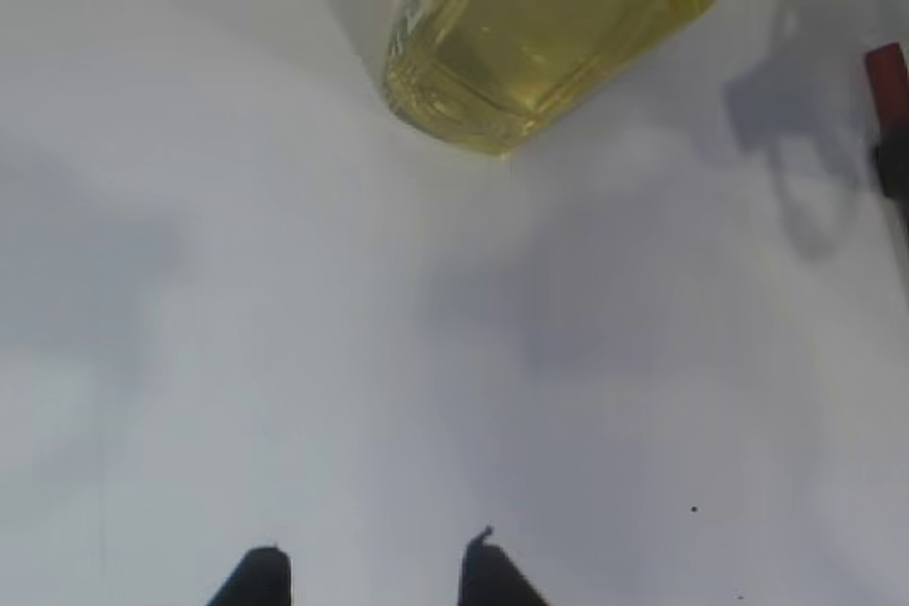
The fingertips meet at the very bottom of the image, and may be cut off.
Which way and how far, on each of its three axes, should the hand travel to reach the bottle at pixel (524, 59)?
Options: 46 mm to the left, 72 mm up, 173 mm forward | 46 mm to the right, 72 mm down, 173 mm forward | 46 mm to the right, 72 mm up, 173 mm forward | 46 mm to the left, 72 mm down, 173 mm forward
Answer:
46 mm to the right, 72 mm up, 173 mm forward
